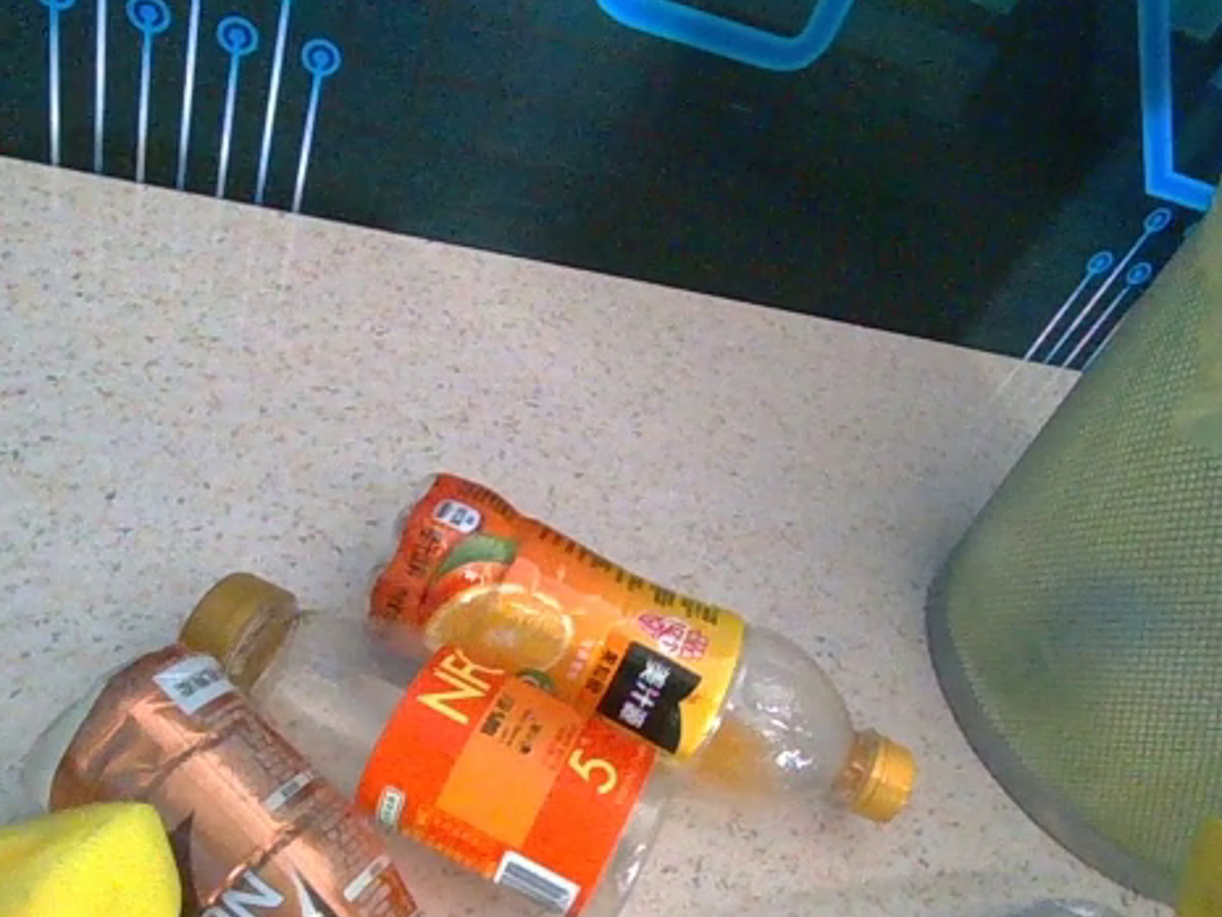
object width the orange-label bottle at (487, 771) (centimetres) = 7.5
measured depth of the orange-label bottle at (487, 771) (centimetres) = 29.6
